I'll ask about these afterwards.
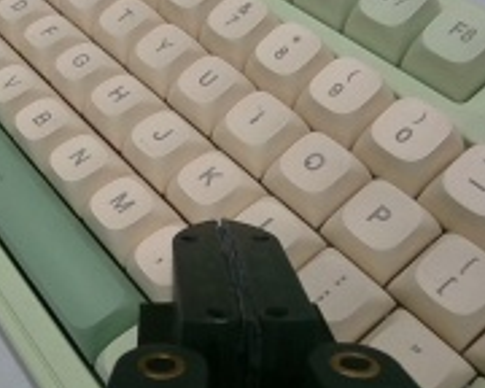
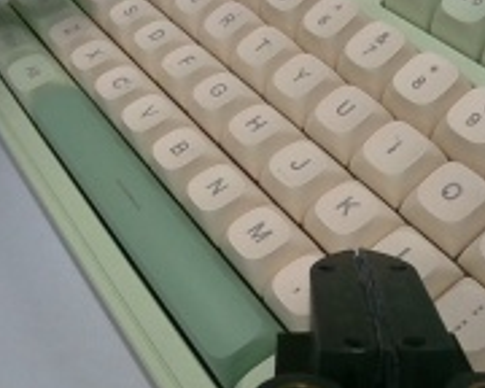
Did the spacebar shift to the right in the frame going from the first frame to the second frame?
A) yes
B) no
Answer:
A
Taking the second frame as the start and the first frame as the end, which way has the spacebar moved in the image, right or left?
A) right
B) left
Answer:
B
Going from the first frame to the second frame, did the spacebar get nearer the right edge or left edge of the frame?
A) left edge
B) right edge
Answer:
B
